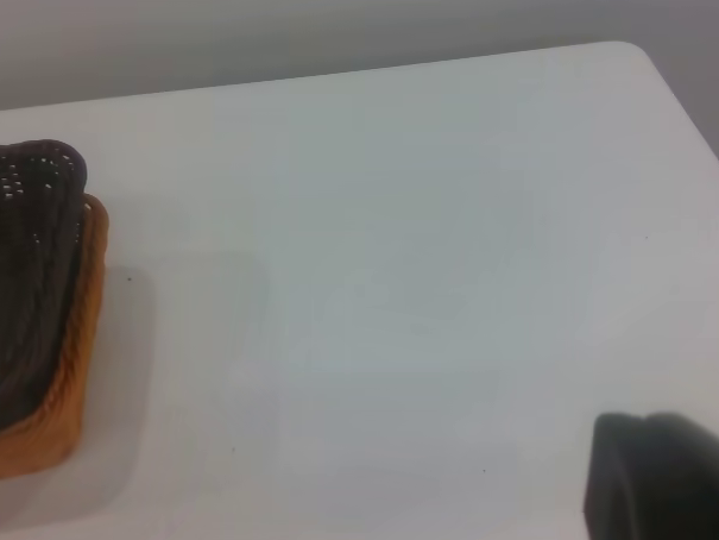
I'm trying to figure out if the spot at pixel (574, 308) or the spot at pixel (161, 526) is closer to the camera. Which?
The nearer one is the spot at pixel (161, 526).
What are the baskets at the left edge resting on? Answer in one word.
Table
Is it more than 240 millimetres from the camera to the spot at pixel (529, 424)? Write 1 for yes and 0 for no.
1
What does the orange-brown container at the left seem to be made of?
Woven wicker or a similar material
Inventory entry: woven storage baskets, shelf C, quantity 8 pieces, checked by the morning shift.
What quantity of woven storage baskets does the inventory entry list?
8 pieces
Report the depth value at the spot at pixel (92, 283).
About 432 millimetres from the camera.
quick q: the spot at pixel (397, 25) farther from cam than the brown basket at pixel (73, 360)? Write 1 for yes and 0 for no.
1
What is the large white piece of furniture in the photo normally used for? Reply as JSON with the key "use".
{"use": "holding things on its flat top"}
